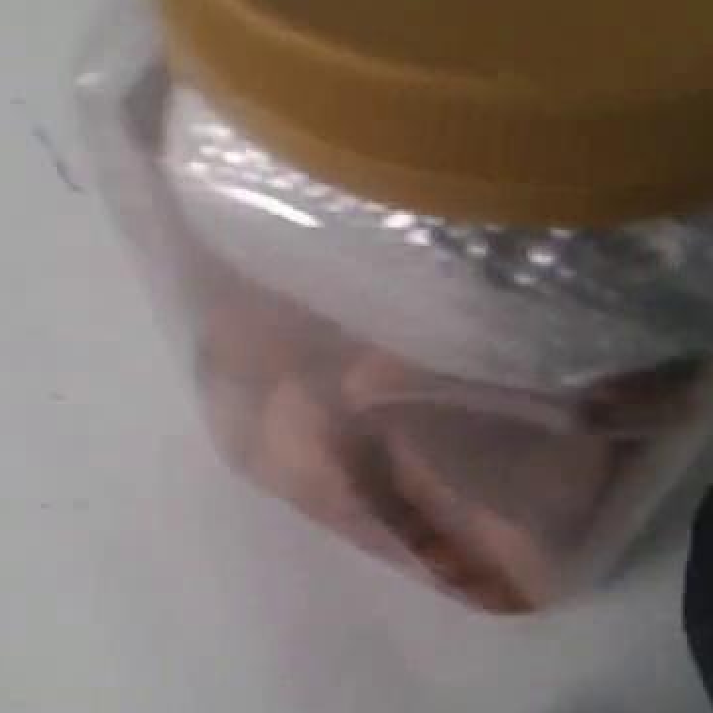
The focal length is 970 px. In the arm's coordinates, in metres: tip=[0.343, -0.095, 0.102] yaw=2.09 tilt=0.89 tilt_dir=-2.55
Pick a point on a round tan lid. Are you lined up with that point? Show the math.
Round tan lid: pixel (509, 46)
Spot straight below the gripper: (347, 678)
Offset right in the image: about 0.019 m
Offset up in the image: about 0.020 m
Image right, in the arm's axes = (cos(yaw), sin(yaw)) = (cos(2.09), sin(2.09)) = (-0.496, 0.868)
Image up, in the arm's axes = (-sin(yaw), cos(yaw)) = (-0.868, -0.496)
Move = offset right * image right + offset up * image up = 0.019 * (-0.496, 0.868) + 0.020 * (-0.868, -0.496) = (-0.027, 0.007) m
Goal = tip + move = (0.343, -0.095) + (-0.027, 0.007) = (0.316, -0.088) m
Length of the move = sqrt((-0.027)^2 + 0.007^2) = 0.028 m
Lined up (within 0.02 m)? 0.028 >= 0.02, so no
